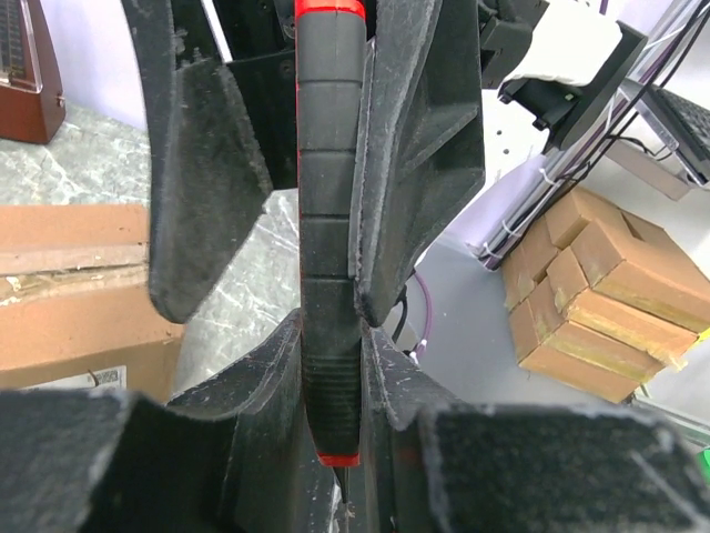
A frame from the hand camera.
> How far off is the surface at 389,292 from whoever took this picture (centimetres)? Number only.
10
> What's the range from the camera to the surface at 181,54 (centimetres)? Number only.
12
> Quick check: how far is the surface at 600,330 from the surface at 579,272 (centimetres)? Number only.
8
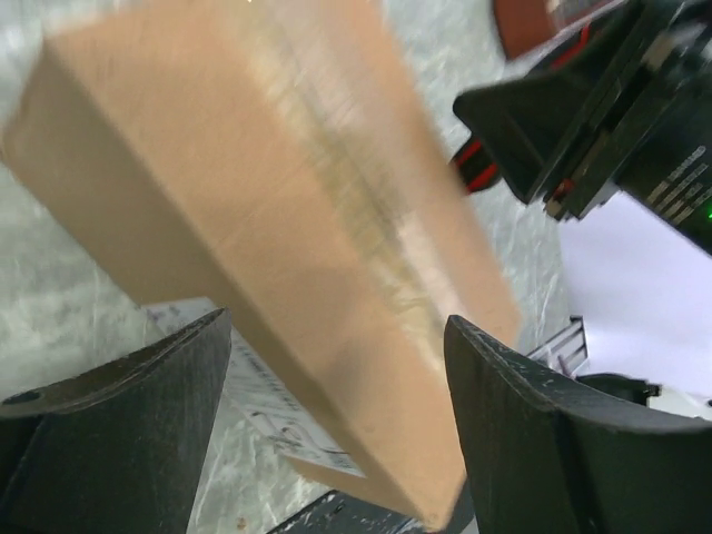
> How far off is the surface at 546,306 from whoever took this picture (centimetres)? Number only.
63
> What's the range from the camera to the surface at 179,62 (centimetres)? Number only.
14
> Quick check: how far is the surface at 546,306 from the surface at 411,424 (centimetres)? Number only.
49
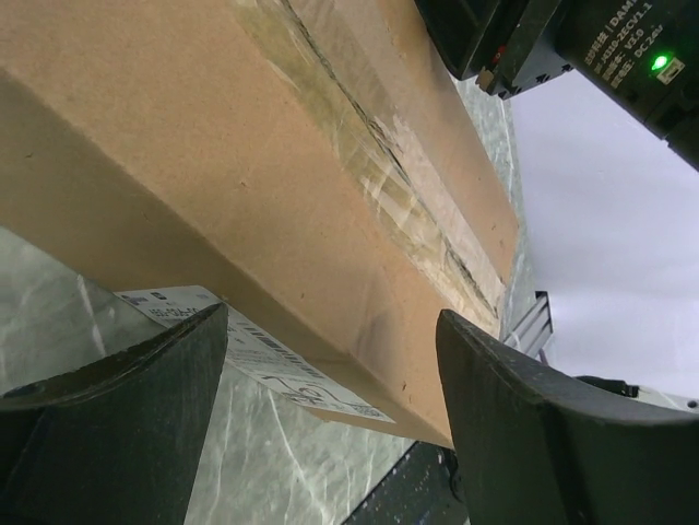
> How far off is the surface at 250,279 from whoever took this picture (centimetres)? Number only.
12
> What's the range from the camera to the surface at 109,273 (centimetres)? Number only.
16
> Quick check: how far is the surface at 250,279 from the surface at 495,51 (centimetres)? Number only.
14
